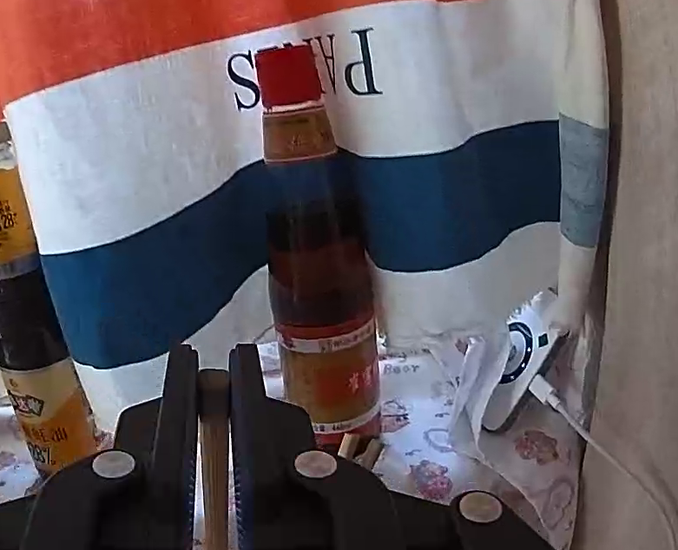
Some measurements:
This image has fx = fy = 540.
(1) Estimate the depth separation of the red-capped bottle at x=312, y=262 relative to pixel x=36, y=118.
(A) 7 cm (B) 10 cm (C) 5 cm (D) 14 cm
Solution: (B)
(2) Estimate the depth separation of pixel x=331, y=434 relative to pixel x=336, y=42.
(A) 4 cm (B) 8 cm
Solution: (B)
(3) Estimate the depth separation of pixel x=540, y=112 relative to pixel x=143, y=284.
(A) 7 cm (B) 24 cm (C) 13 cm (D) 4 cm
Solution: (D)
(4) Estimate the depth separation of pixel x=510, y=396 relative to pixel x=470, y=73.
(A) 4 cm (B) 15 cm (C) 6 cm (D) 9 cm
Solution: (C)
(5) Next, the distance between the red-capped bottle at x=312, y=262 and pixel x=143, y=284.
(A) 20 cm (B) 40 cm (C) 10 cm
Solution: (C)
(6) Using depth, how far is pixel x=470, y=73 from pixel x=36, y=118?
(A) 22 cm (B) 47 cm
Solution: (A)
